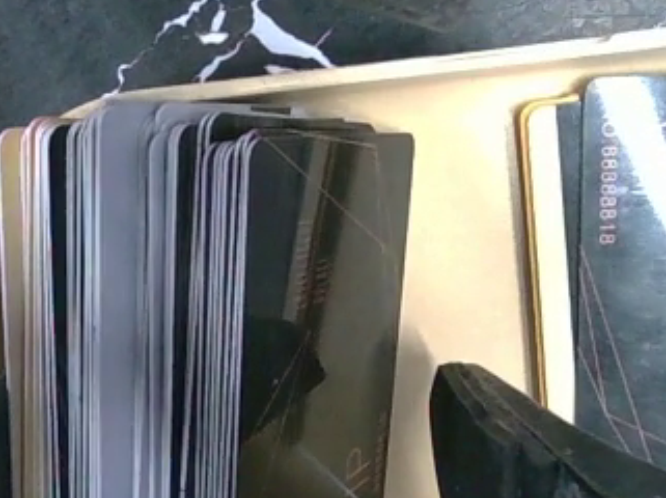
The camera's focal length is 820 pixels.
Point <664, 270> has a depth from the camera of 15.1 centimeters.
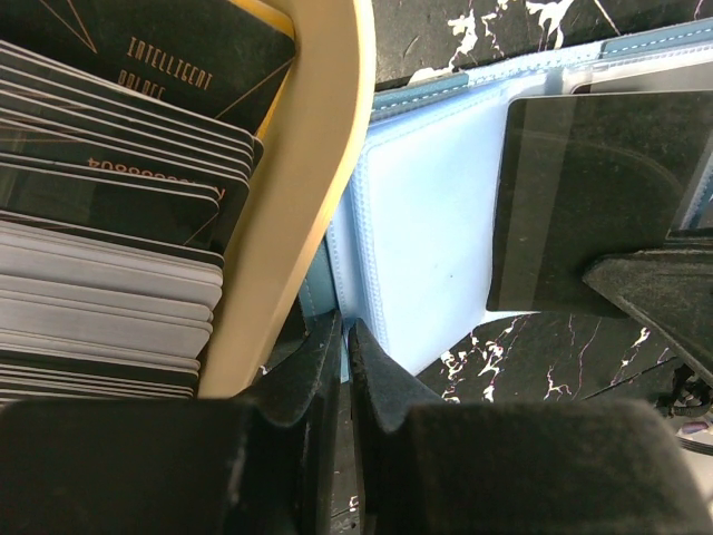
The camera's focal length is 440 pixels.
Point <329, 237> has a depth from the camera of 12.1 centimeters.
